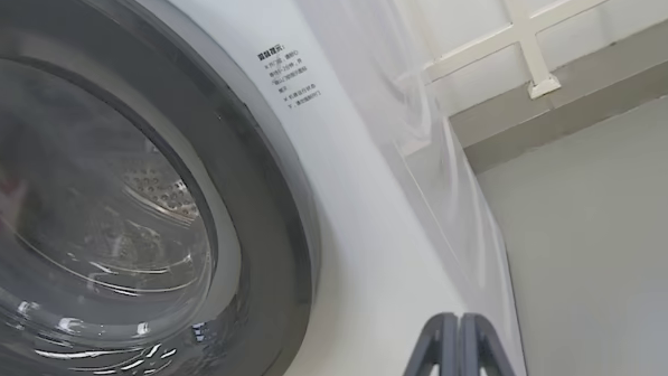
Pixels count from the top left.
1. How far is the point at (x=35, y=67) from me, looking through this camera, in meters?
Around 0.464 meters.
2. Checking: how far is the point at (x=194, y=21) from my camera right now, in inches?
Roughly 17.0 inches from the viewpoint.
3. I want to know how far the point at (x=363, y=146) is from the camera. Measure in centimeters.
Around 44.4 centimeters.
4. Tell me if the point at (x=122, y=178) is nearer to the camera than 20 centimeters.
No.
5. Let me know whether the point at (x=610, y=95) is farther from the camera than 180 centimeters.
No.
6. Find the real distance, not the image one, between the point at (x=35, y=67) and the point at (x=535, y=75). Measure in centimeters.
Somewhere around 96.3 centimeters.
